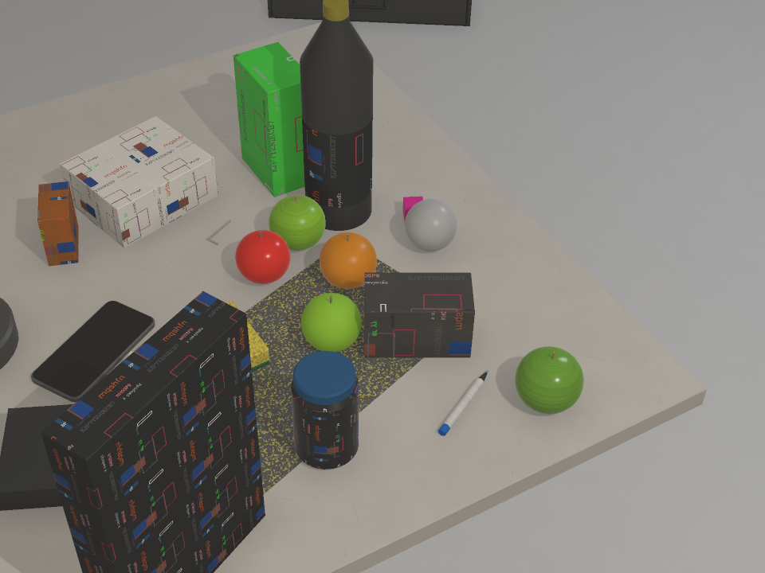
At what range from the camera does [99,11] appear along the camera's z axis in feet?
10.539

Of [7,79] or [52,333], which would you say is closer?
[52,333]

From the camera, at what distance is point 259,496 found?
1.176 m

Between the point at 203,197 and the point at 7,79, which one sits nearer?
the point at 203,197

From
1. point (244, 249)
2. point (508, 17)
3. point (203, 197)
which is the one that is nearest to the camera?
point (244, 249)

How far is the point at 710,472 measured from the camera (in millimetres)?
2111

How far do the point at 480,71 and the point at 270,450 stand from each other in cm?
194.2

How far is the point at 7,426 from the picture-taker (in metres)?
1.247

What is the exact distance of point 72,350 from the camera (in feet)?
4.464

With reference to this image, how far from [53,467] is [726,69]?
2.515 metres

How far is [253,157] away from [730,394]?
1131 millimetres

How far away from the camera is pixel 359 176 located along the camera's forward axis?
58.33 inches

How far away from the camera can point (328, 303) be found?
134.2 centimetres

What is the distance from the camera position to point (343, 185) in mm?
1479

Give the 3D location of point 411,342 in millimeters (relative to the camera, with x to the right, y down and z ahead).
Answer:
(34, 65, 1352)

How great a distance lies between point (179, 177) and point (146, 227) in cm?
7.7

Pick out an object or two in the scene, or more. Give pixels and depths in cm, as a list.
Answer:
- jar [325,410]: 117.9 cm
- box [271,116]: 148.7 cm

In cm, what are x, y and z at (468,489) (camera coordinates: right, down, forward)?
(9.0, 21.4, 123.7)
